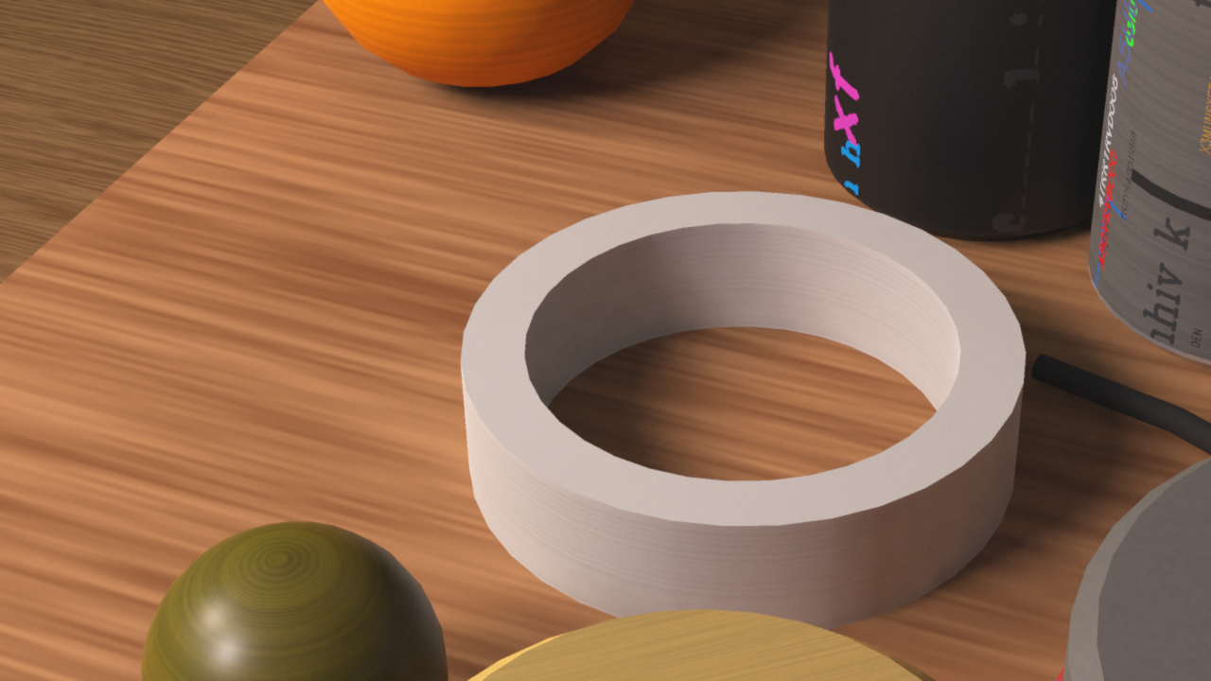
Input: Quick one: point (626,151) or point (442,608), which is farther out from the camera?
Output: Point (626,151).
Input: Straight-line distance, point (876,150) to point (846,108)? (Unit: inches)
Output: 0.4 in.
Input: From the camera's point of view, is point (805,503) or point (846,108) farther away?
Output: Point (846,108).
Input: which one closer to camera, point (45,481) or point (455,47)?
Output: Point (45,481).
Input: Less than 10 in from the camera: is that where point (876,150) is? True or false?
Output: False.
